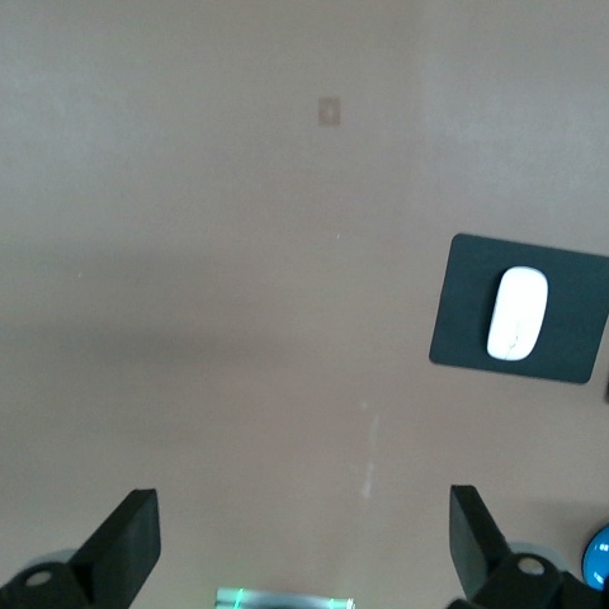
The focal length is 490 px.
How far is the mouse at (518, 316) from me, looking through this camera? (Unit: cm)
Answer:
approx. 58.5 centimeters
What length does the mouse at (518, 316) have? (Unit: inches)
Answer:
approx. 4.5 inches
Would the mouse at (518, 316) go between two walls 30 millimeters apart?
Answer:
nope
